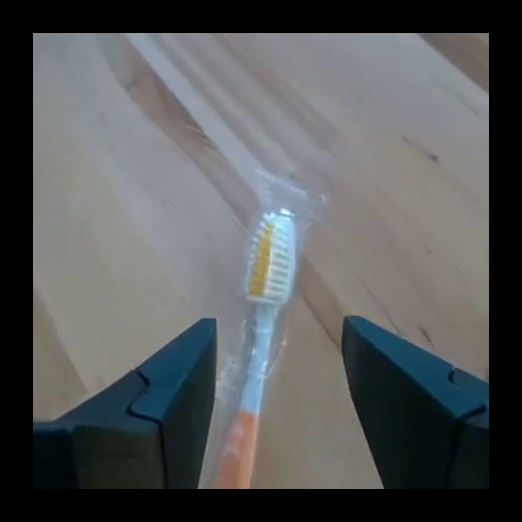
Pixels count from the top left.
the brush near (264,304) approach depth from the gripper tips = 3 cm
